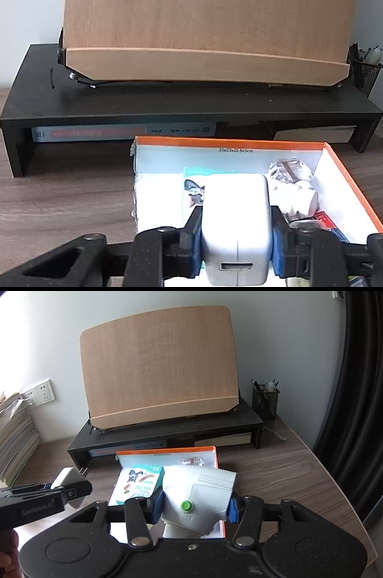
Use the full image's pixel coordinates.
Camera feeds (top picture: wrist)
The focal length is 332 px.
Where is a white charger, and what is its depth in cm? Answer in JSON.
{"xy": [237, 226], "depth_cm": 12.5}
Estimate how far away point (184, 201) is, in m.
0.300
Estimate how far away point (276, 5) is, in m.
0.401
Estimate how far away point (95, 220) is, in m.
0.294
